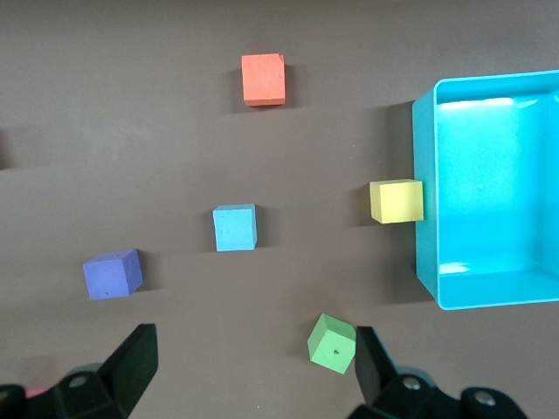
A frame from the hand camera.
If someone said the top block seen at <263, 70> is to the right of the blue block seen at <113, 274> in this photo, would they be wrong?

no

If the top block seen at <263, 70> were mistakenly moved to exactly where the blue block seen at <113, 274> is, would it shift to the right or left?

left

